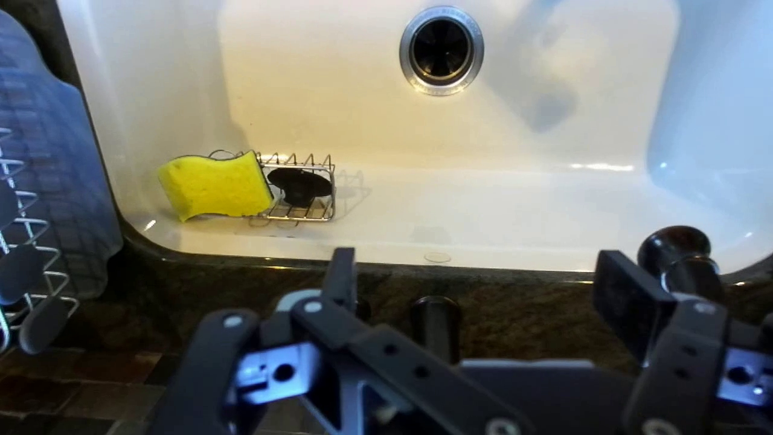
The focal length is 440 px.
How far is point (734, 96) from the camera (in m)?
0.509
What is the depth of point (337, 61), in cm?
61.0
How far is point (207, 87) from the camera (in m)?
0.612
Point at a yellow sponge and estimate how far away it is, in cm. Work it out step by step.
Pixel: (210, 186)
Endpoints: (164, 190), (265, 181)
Size in the image = sqrt((265 - 164)^2 + (190 - 181)^2) = 101 px
Physical size ≈ 12.0 cm
Distance = focal length * physical size / size in the image = 440 * 12.0 / 101 = 52.3 cm
